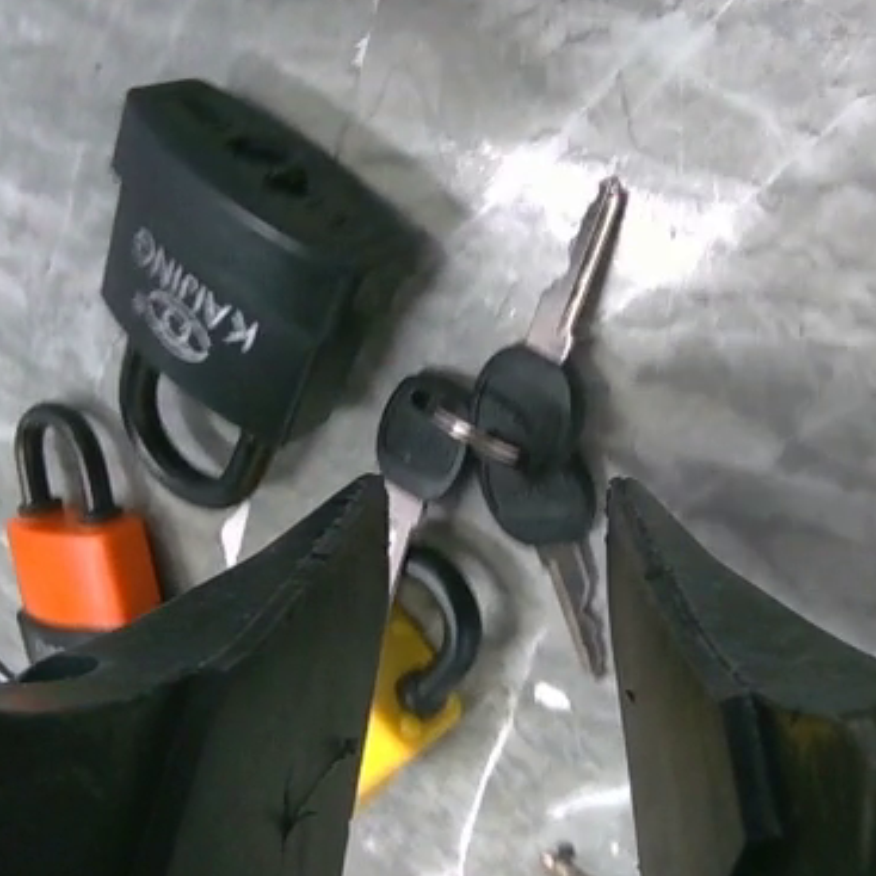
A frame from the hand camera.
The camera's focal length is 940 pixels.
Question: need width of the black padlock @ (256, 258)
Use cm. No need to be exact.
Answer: Around 5 centimeters, I'd say.

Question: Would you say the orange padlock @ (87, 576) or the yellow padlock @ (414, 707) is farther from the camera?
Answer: The orange padlock is deeper.

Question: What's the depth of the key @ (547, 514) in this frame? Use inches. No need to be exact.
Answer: 7 inches, roughly.

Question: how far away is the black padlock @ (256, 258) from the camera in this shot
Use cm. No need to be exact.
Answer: Its depth is about 16 centimeters.

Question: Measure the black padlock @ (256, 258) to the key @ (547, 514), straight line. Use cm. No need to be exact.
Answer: I get 7 centimeters.

